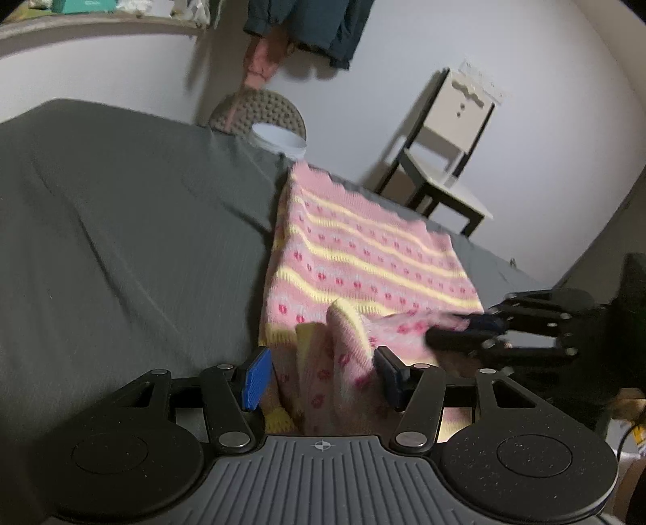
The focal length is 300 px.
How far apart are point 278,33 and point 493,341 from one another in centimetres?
114.9

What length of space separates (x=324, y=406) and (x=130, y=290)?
0.482 ft

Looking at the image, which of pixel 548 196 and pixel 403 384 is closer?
pixel 403 384

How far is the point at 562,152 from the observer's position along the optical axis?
53.70 inches

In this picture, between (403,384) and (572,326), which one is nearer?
(403,384)

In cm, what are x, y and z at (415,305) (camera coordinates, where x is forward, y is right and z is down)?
(30.0, 9.6, 2.3)

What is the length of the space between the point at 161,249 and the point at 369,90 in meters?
1.43

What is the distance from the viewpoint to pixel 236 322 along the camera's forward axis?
204 millimetres

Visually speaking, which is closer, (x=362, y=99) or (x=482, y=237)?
(x=362, y=99)

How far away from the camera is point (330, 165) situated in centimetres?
154.2

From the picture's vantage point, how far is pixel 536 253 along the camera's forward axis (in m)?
1.92

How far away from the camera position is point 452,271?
1.320ft

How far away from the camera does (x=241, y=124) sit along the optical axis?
1.20m

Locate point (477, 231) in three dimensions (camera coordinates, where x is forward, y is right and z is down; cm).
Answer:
(179.8, 102.1, -34.0)

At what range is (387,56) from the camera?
1127 millimetres

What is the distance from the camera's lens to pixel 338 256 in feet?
0.95

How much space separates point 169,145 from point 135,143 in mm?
46

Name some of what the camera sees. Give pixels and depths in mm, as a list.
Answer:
- dark grey bed sheet [121,242]: 198 mm
- black-and-white wooden chair [448,162]: 1460 mm
